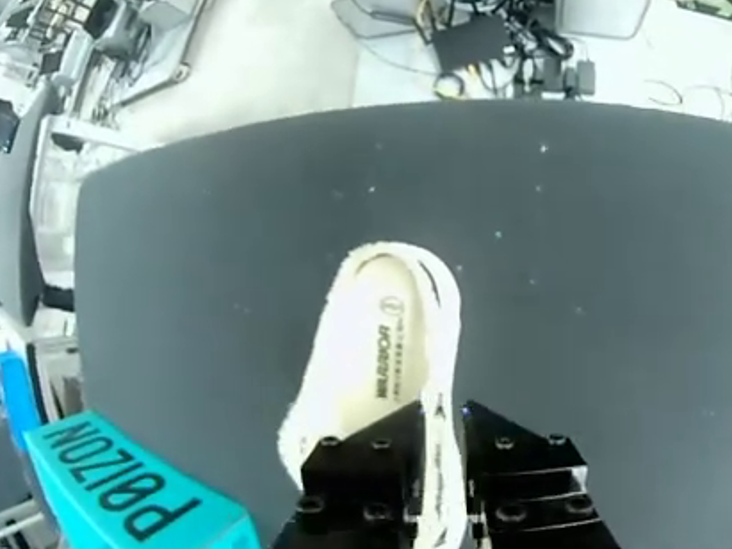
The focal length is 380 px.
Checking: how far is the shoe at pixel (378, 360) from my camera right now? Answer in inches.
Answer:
It's roughly 8.2 in from the lens.
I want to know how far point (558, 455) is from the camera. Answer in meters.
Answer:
It's 0.073 m away.
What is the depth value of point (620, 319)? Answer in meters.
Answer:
Approximately 0.203 m.
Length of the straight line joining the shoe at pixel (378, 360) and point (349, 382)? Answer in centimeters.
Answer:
The distance is about 2.0 cm.
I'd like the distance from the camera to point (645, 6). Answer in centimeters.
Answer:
About 52.4 cm.
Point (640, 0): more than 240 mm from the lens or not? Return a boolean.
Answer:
True
